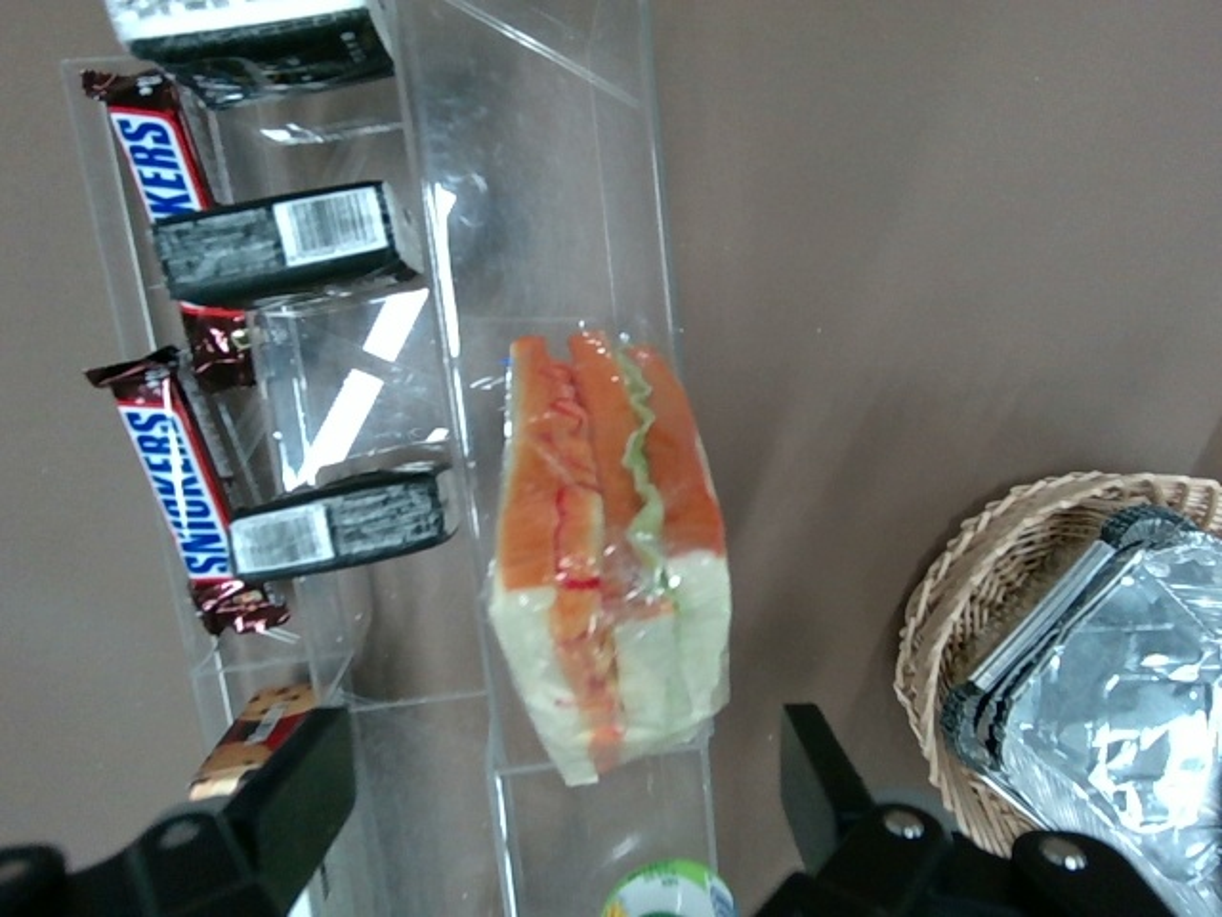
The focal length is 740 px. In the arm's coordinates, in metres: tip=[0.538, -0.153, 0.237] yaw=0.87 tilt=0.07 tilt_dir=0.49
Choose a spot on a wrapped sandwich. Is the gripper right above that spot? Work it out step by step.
Wrapped sandwich: at (606, 556)
Going straight down, the gripper lands at: (573, 687)
Gap right in the picture ~ 0.007 m
Gap up in the picture ~ 0.035 m
Picture right, in the arm's axes = (cos(yaw), sin(yaw)) = (cos(0.87), sin(0.87)) = (0.645, 0.764)
Picture up, in the arm's axes = (-sin(yaw), cos(yaw)) = (-0.764, 0.645)
Move = gap right * picture right + gap up * picture up = 0.007 * (0.645, 0.764) + 0.035 * (-0.764, 0.645) = (-0.022, 0.028) m
Target = tip + move = (0.538, -0.153) + (-0.022, 0.028) = (0.516, -0.125) m
Length of the move = sqrt((-0.022)**2 + 0.028**2) = 0.036 m
Lined up (within 0.02 m)? 0.036 >= 0.02, so no
